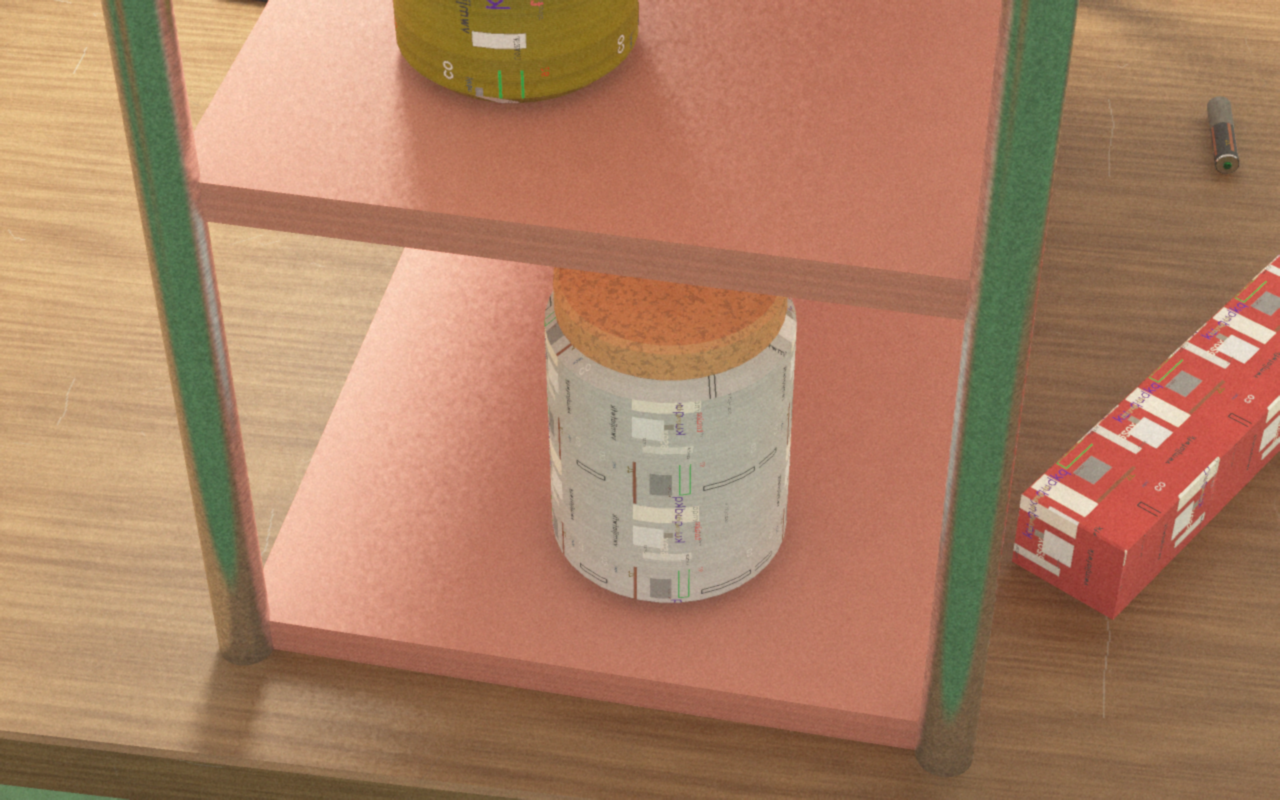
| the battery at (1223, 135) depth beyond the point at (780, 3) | 27.6 centimetres. |
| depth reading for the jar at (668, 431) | 78.9 centimetres. |
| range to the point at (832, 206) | 70.7 centimetres. |
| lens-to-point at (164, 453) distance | 93.1 centimetres. |
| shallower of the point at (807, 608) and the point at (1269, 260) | The point at (807, 608). |
